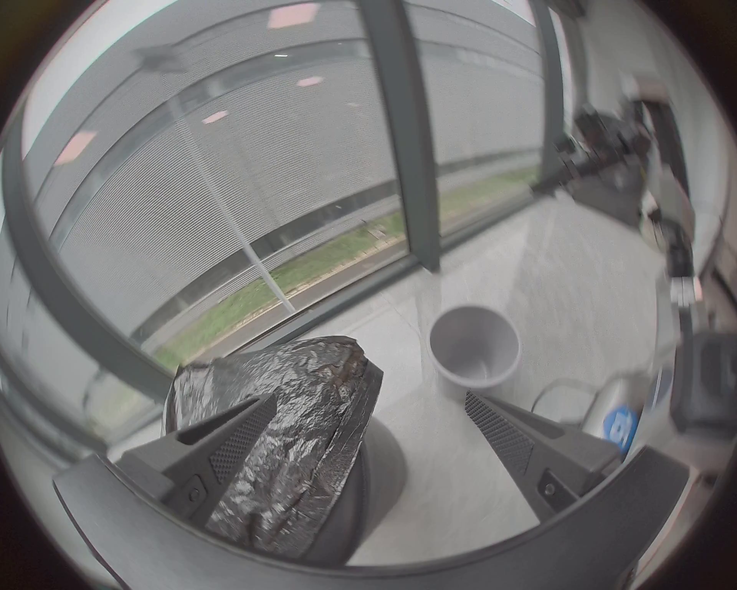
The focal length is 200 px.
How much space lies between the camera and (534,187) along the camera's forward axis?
1265 mm

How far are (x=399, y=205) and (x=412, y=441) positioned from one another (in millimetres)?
896

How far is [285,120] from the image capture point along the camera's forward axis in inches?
18.48

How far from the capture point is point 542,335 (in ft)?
1.909

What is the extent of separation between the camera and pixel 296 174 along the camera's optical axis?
586 mm

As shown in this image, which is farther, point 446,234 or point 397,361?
point 446,234

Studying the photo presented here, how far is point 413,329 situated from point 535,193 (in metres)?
1.618

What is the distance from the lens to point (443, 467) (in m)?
0.421

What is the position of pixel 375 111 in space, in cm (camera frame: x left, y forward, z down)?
(-2.5, 56.3, -66.7)

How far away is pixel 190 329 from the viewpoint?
66.6 cm

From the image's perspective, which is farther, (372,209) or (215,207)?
(372,209)

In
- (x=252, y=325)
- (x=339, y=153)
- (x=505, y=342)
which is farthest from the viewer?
(x=252, y=325)

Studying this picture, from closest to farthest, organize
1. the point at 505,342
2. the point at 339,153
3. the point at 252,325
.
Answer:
the point at 505,342 < the point at 339,153 < the point at 252,325

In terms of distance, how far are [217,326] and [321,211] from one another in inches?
25.70

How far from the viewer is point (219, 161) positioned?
1.462ft

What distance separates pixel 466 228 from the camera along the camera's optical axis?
1065 mm

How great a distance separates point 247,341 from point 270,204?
62.8cm

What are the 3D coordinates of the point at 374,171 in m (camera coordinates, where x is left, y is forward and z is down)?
(-0.024, 0.699, -0.483)

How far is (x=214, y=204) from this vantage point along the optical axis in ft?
1.665

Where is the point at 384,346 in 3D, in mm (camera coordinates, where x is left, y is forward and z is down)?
(-60, 744, 193)

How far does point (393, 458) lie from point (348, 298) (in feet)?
2.131

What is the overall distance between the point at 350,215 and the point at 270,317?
562mm

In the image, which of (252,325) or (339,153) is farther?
(252,325)
